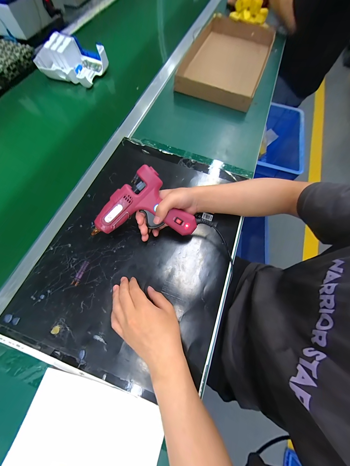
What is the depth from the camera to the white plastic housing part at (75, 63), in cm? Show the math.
Edges: (38, 50), (106, 70)
Physical span parallel to the image plane ~ 22.1 cm
Span in the image = sqrt((106 - 38)**2 + (70 - 50)**2) = 71 px
Focal length ~ 170 px
Distance from the camera = focal length * physical span / span in the image = 170 * 22.1 / 71 = 52.9 cm
